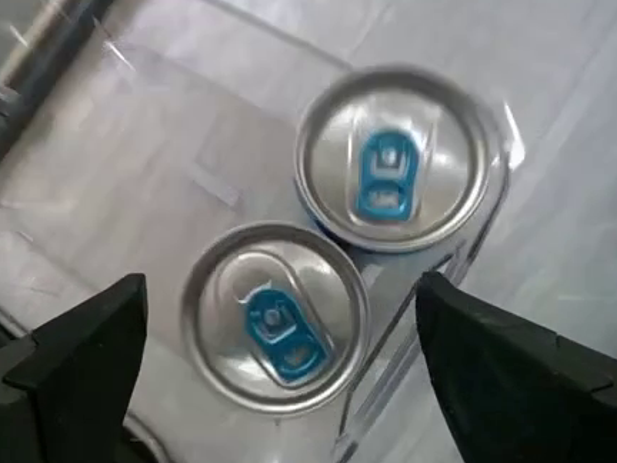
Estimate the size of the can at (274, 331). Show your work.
Actual span ~ 5.6 cm
Edge pixels: (274, 223), (274, 415)
Apparent span = 415 - 223 = 192 px
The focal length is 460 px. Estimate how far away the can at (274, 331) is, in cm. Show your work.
Distance from the camera = focal length * actual span / apparent span = 460 * 5.6 / 192 = 13.4 cm
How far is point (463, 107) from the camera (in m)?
0.132
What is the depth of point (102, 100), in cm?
30.8
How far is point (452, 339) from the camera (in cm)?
8.9
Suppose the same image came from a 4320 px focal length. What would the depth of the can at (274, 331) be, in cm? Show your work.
Distance from the camera = focal length * actual span / apparent span = 4320 * 5.6 / 192 = 126.0 cm
